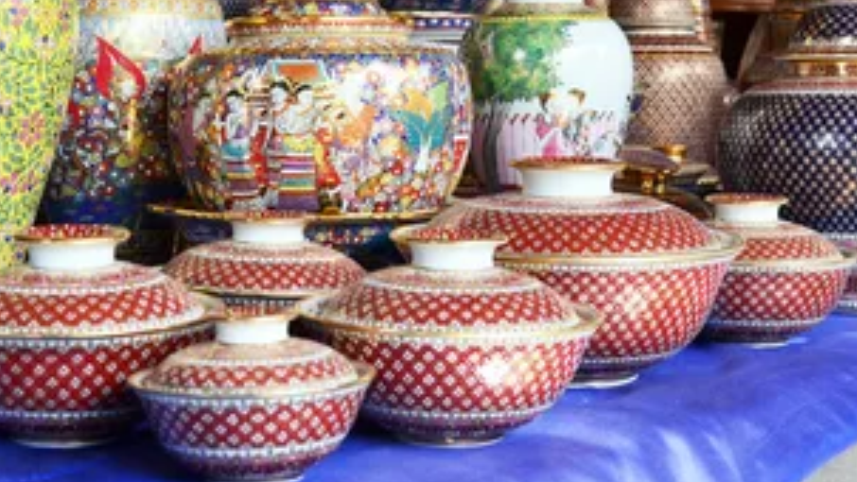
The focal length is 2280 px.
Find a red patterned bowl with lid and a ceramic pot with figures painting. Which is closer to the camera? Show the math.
Red patterned bowl with lid: pixel (608, 259), depth ≈ 131.4 cm
Ceramic pot with figures painting: pixel (126, 38), depth ≈ 154.9 cm
Compare the depths: 131.4 < 154.9
Answer: red patterned bowl with lid
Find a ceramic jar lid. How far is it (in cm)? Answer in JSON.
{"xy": [69, 293], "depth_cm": 118.7}
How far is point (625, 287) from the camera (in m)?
1.32
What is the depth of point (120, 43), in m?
1.55
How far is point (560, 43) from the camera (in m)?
1.63
